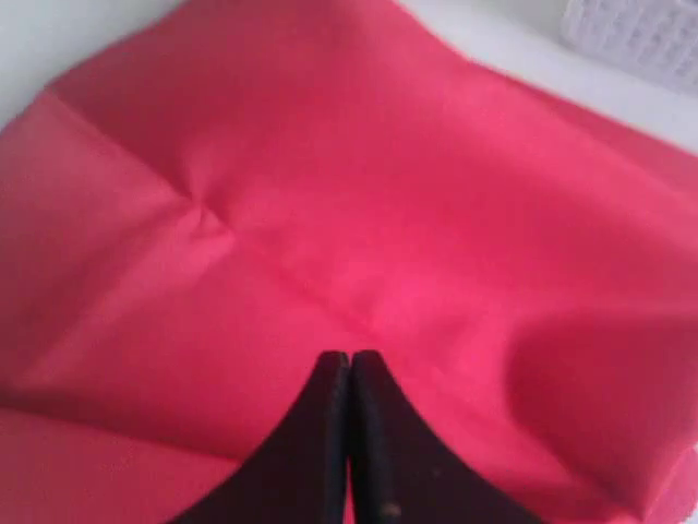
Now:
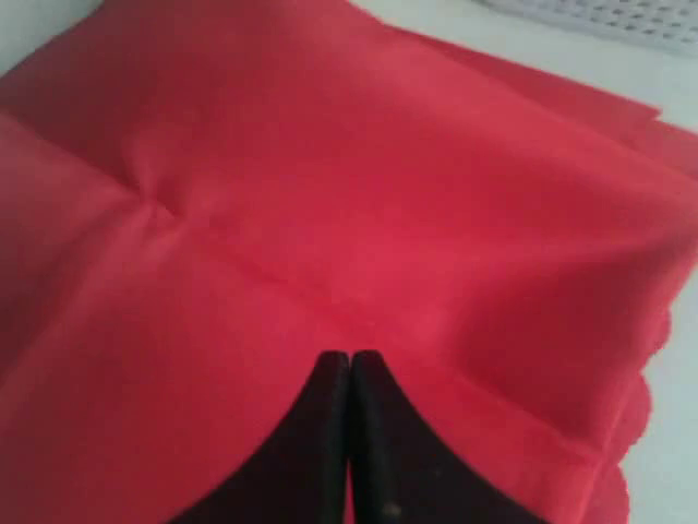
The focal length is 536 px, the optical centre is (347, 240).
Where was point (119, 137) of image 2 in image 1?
[177, 138]
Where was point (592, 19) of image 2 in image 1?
[677, 72]
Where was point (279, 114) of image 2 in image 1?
[342, 134]
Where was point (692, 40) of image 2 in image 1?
out of view
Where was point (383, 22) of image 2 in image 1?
[458, 52]
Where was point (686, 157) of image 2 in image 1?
out of view
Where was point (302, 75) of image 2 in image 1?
[370, 98]
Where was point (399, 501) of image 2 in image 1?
on the gripper
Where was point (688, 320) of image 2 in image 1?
out of view
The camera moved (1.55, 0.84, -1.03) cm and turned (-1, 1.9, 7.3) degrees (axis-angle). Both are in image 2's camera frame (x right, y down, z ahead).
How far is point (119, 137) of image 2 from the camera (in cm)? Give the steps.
Same point in image 1: (177, 138)
Lens distortion: small
Corrected for the turn = (177, 138) rotated by (1, -1.9, -7.3) degrees = (144, 151)
Shift in x = 144 - 119 = 25 px
Pixels from centre = 144 - 347 = -203 px
Depth = (focal length * move right - pixels from centre * move ahead) / shift = (536 * 1.55 - (-203) * (-1.03)) / 25 = (830.8 - 209.09) / 25 = 621.71 / 25 = 24.9 cm
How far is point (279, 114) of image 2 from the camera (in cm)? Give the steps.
Same point in image 1: (342, 134)
Lens distortion: small
Corrected for the turn = (342, 134) rotated by (1, -1.9, -7.3) degrees = (310, 127)
Shift in x = 310 - 279 = 31 px
Pixels from centre = 310 - 347 = -37 px
Depth = (focal length * move right - pixels from centre * move ahead) / shift = (536 * 1.55 - (-37) * (-1.03)) / 31 = (830.8 - 38.11) / 31 = 792.69 / 31 = 25.6 cm
